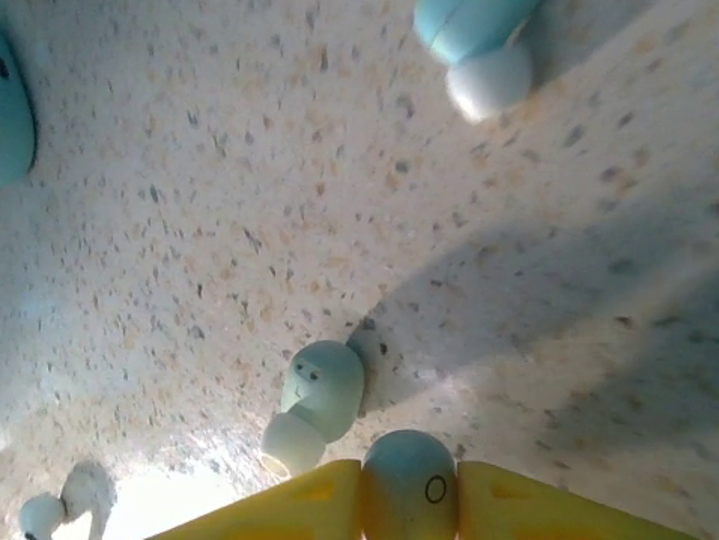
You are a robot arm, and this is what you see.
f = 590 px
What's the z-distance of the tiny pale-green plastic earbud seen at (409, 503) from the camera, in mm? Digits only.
86
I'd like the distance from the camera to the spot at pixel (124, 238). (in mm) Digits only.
174
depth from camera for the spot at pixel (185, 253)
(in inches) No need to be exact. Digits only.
6
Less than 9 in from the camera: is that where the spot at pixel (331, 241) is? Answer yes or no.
Yes.
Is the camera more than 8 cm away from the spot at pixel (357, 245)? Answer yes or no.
Yes.
